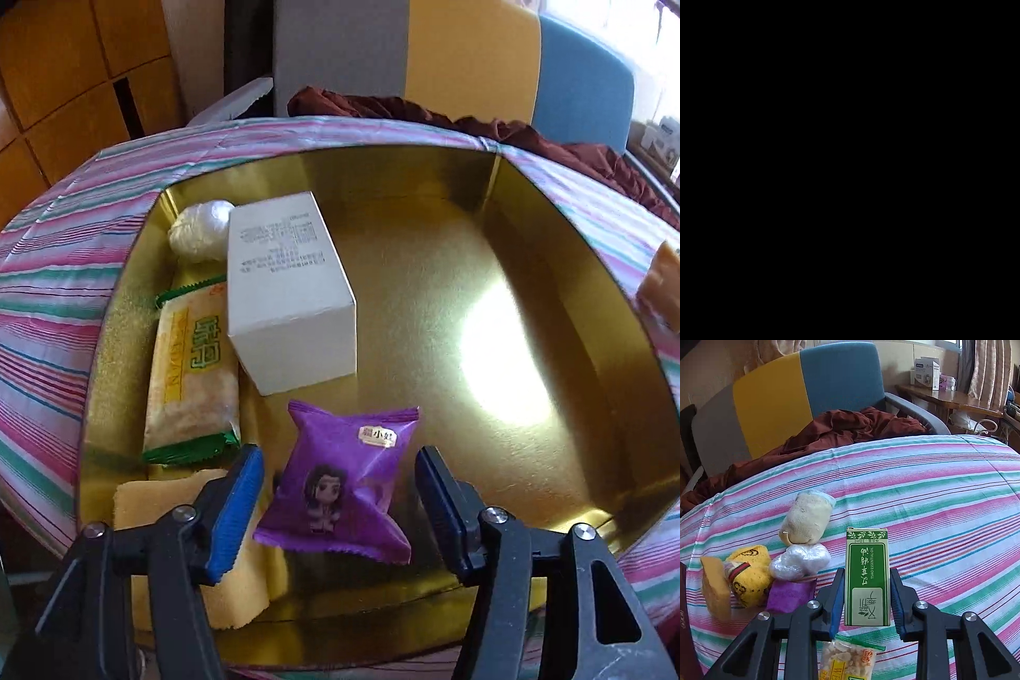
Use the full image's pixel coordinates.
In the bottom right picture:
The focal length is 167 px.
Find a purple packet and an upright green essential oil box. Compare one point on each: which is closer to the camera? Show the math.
Purple packet: pixel (790, 595), depth ≈ 13.9 cm
Upright green essential oil box: pixel (866, 578), depth ≈ 10.3 cm
Depths: 10.3 < 13.9
Answer: upright green essential oil box
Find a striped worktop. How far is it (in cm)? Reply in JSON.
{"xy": [965, 507], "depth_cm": 22.0}
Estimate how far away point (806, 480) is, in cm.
27.7
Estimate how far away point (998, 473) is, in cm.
26.5
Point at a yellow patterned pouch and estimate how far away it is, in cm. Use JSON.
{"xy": [751, 575], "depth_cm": 14.0}
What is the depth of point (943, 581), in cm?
16.6
